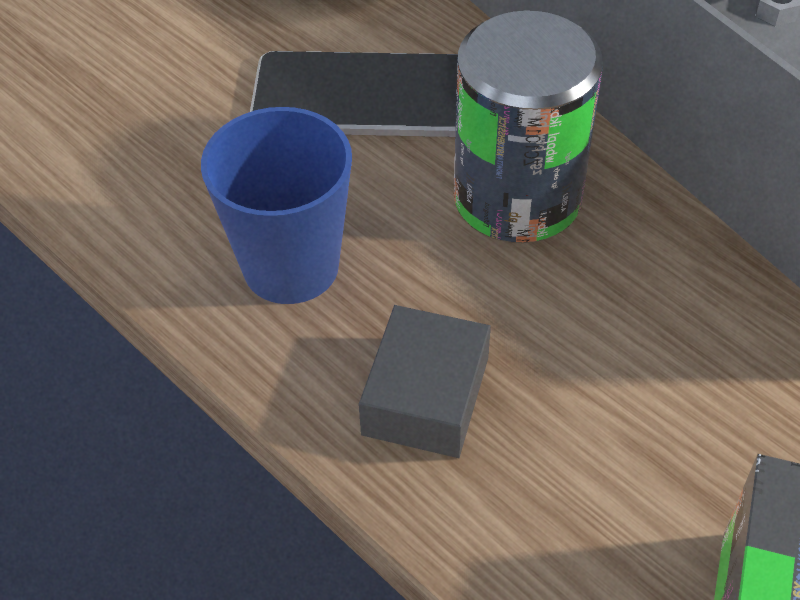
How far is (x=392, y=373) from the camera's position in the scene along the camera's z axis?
23.25 inches

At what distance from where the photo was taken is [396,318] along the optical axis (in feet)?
2.005

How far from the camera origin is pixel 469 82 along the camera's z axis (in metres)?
0.606

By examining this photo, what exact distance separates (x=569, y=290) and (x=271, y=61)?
0.251 meters

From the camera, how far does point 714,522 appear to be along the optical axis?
1.877 ft

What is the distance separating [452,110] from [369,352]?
0.181 meters

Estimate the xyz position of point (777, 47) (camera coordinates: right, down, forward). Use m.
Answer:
(0.242, -0.162, 0.774)

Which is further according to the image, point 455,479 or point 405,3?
point 405,3

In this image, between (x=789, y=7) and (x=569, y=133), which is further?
(x=789, y=7)

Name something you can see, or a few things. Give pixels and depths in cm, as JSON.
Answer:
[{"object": "phone", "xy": [364, 90], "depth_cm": 74.8}, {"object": "can", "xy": [524, 124], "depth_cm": 60.4}]

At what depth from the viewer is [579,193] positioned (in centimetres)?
66.9

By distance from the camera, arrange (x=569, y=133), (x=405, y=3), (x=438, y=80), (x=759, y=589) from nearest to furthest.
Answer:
(x=759, y=589) → (x=569, y=133) → (x=438, y=80) → (x=405, y=3)

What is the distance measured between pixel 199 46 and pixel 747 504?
0.468 m

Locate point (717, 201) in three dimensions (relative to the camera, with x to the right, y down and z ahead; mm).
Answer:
(180, -56, 684)

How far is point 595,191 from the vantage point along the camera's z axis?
704 millimetres

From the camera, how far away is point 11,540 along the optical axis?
1430 mm

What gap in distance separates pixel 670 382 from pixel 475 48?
19.8 centimetres

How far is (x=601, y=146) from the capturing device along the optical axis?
726 millimetres
